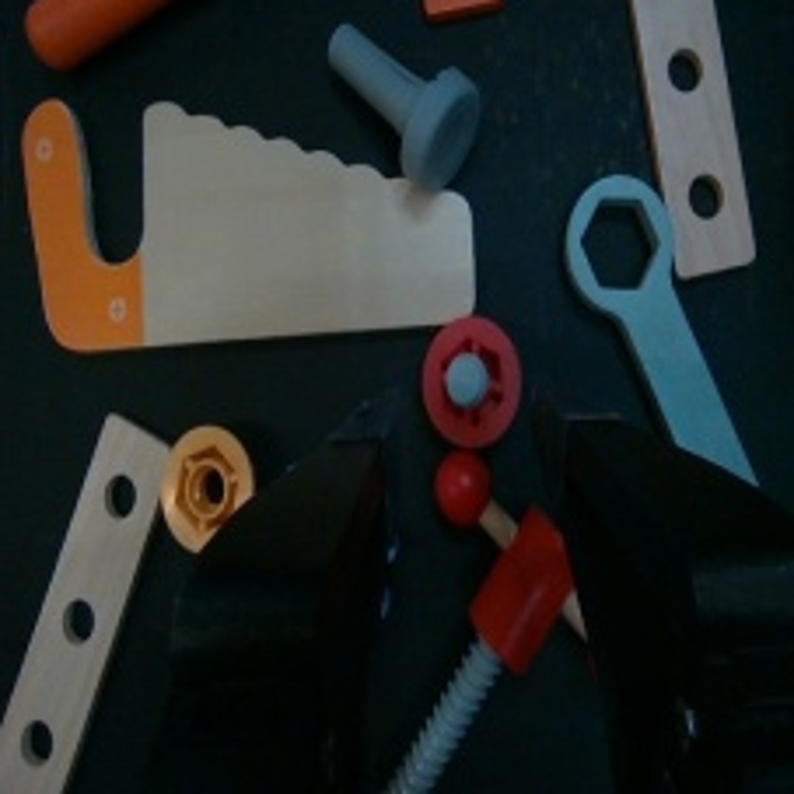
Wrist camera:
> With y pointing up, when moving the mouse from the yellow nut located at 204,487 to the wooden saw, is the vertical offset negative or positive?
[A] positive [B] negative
[A]
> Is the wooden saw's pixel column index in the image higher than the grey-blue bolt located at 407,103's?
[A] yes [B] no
[B]
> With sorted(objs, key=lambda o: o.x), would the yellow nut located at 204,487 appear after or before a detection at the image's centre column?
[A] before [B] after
[A]
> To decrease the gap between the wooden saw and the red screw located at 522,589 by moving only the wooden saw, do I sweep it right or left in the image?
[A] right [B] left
[A]
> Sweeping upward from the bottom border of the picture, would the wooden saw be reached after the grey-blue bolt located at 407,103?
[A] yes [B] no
[B]
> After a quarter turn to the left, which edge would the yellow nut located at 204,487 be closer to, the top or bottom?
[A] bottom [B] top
[A]
